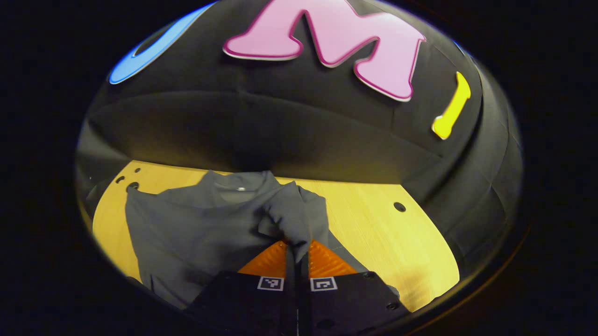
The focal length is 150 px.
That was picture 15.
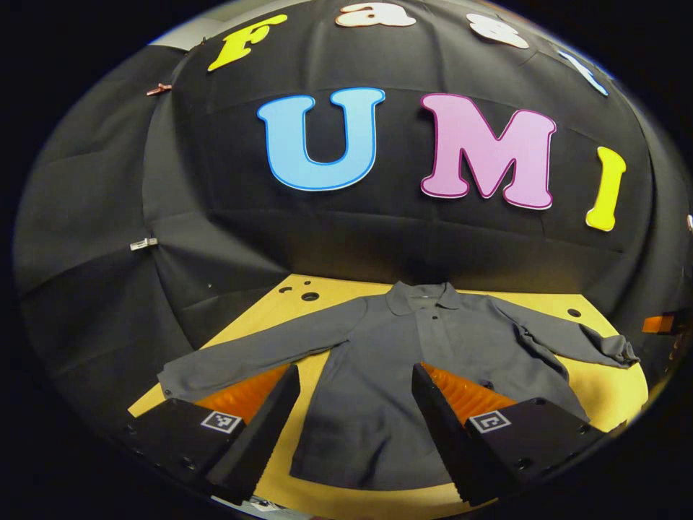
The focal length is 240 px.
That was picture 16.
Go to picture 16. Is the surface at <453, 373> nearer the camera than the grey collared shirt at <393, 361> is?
Yes.
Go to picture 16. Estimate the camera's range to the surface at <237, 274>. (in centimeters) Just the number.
77.5
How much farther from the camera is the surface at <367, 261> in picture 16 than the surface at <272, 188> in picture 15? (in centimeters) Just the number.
31.6
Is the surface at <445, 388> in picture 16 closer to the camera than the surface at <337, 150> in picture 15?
Yes.
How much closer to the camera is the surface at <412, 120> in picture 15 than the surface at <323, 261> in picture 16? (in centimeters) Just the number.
46.8
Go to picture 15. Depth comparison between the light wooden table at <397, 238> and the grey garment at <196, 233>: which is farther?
light wooden table
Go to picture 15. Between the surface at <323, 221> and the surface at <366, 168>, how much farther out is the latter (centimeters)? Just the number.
11.7
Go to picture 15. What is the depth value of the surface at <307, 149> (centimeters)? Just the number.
32.9
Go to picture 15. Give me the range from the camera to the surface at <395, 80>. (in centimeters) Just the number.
18.9
